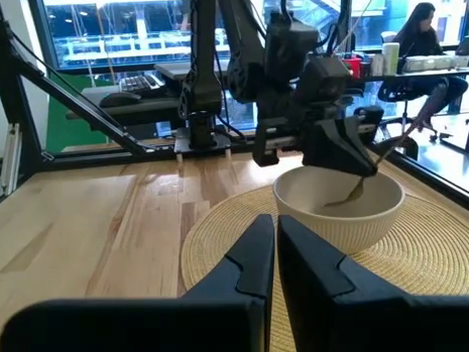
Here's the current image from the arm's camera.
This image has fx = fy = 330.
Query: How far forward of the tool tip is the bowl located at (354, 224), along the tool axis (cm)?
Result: 17.4 cm
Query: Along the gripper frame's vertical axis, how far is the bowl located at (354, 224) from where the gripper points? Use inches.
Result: down: 3.9 in
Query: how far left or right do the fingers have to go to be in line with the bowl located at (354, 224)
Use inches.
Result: right: 3.5 in
